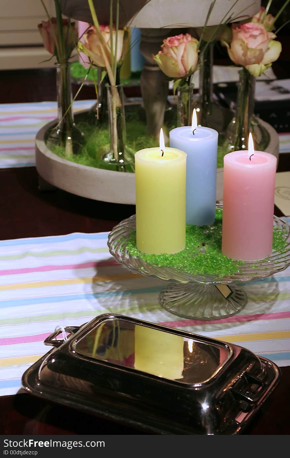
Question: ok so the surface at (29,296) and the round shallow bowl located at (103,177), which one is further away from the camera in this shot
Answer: round shallow bowl located at (103,177)

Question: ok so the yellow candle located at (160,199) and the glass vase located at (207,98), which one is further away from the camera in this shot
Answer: glass vase

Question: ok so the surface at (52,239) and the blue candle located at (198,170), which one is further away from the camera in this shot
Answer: surface at (52,239)

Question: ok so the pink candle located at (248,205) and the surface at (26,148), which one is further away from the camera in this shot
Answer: surface at (26,148)

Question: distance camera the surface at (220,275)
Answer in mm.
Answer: 1162

